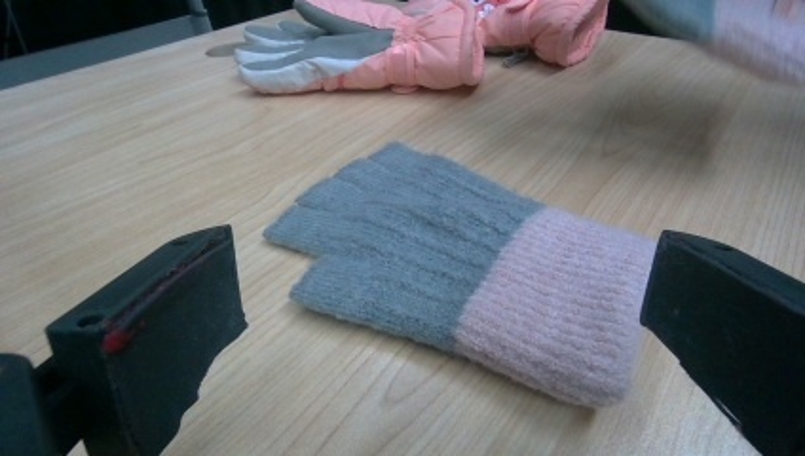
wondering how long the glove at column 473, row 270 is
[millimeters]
152
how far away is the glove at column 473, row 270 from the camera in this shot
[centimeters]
15.4
